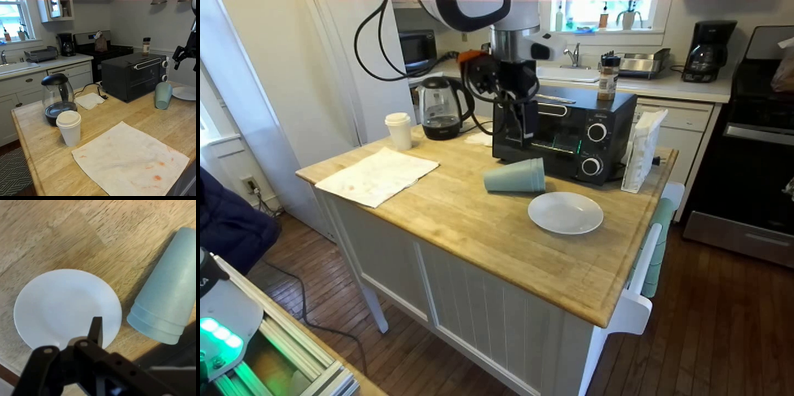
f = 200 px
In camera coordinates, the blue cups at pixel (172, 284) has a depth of 261 mm.
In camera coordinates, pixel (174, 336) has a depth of 275 mm.
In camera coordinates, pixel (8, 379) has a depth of 1280 mm.
